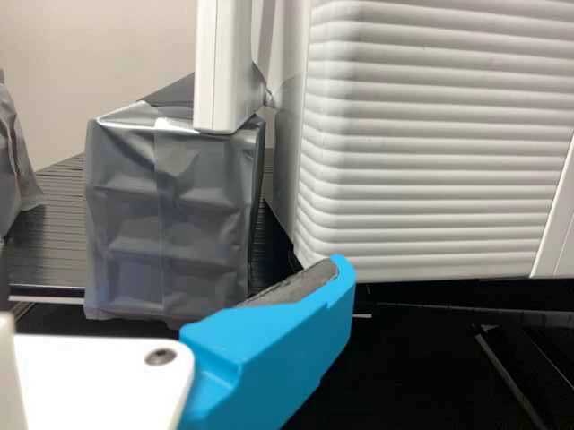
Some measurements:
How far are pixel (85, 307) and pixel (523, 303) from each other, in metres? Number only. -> 0.279
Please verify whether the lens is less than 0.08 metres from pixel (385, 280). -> no
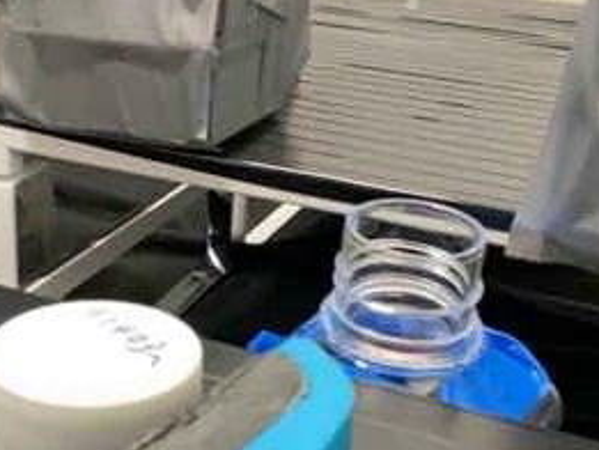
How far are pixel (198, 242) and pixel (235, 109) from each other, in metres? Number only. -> 0.281
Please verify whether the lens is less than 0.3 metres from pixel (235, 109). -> no
